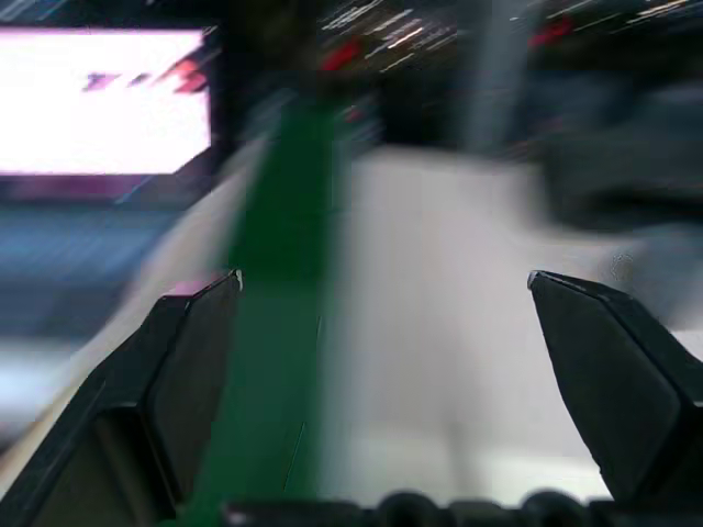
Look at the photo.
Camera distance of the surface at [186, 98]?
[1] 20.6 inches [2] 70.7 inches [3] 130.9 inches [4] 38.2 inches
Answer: [1] 20.6 inches
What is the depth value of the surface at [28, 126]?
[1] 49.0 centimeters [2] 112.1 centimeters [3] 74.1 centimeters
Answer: [1] 49.0 centimeters
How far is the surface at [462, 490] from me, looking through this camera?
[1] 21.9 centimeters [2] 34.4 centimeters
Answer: [1] 21.9 centimeters
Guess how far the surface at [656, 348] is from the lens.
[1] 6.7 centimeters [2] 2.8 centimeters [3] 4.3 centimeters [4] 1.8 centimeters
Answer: [1] 6.7 centimeters
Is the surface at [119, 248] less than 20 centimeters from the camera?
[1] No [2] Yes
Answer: [1] No
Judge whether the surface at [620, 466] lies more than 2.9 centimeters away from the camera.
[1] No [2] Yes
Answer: [2] Yes
